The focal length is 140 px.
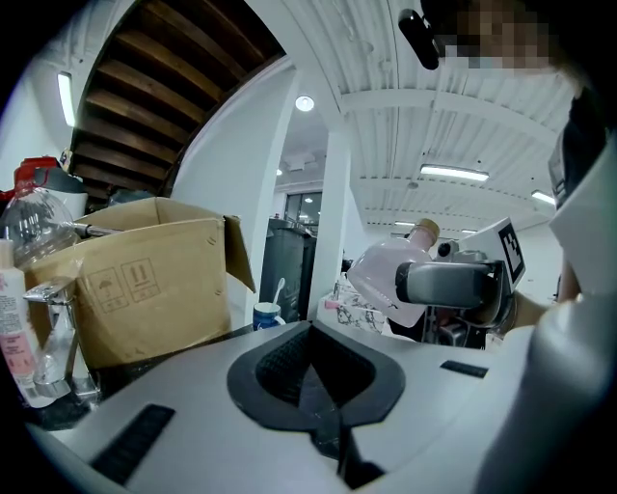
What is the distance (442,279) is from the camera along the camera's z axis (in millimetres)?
66

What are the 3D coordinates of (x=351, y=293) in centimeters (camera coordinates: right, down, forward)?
(40.8, 43.2, 129.4)

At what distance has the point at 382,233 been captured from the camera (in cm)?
413.8

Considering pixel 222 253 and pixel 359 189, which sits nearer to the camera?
pixel 222 253

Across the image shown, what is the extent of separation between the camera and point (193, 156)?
1.26 metres

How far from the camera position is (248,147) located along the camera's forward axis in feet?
2.62

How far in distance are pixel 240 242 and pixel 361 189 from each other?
370.9 cm

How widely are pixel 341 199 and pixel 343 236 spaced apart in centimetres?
38.4

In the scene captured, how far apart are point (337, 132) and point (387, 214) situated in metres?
3.25

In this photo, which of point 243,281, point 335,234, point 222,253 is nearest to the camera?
point 222,253

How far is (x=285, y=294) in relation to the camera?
102.9cm

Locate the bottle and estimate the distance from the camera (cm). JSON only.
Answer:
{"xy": [386, 275], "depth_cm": 11.0}

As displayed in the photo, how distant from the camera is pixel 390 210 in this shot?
13.127ft

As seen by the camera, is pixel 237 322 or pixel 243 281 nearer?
pixel 243 281

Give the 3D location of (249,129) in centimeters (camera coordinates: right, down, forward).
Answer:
(-42.2, -85.1, 83.3)

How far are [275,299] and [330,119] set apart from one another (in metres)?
1.91

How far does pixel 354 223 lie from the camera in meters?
4.33

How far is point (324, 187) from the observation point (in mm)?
1494
